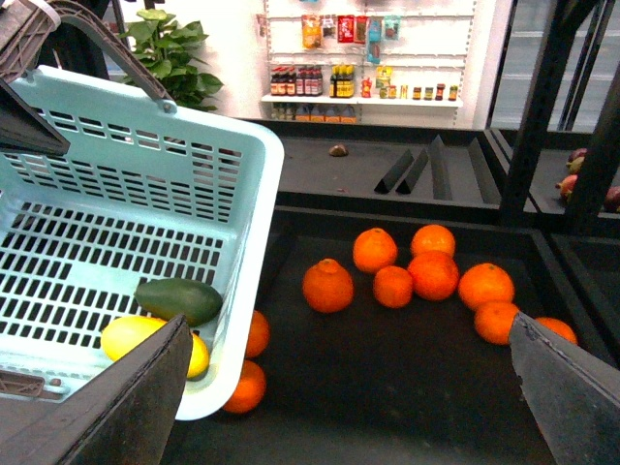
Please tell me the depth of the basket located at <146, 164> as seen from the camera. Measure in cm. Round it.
46 centimeters.

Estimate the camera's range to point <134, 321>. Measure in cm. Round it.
44 centimeters.

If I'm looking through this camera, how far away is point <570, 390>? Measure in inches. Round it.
3 inches.

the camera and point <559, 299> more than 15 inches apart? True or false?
True.

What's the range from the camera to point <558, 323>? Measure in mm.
617 millimeters.

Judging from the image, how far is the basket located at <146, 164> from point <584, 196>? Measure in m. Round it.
0.83 meters.

